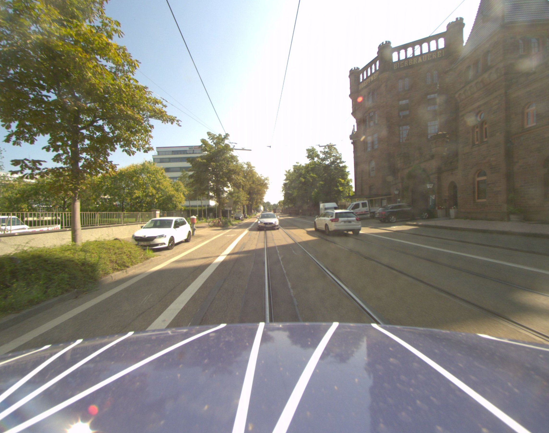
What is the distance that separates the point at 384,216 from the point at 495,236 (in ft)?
30.0

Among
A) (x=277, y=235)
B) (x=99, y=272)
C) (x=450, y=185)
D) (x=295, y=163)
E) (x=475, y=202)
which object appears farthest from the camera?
(x=295, y=163)

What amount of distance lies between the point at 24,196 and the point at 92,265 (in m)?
30.5

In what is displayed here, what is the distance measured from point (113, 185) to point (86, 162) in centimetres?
2307

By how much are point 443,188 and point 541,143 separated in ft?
24.8

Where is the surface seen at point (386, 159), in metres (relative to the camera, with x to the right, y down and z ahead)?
(15.14, -7.71, 30.59)

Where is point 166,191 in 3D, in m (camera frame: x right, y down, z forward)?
(-12.93, -2.98, 25.02)

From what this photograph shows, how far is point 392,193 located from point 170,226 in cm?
2869

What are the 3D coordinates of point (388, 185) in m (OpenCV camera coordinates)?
(15.23, -4.25, 30.33)

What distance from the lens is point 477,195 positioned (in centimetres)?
1635

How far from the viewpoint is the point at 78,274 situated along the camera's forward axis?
15.6 feet

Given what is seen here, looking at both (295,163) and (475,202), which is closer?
(475,202)

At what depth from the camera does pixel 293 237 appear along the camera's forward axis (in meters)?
12.9

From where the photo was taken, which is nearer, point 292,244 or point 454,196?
point 292,244

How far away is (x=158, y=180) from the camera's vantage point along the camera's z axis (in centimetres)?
2616

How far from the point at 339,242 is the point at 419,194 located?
81.3ft

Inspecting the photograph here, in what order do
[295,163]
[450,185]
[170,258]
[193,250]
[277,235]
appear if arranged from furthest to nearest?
[295,163] > [450,185] > [277,235] > [193,250] > [170,258]

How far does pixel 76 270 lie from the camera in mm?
4737

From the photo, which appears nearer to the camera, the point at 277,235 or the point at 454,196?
the point at 277,235

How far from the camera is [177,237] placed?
10.4 meters

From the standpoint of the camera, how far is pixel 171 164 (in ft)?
219

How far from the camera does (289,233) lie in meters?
15.5

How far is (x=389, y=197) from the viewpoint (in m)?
30.3
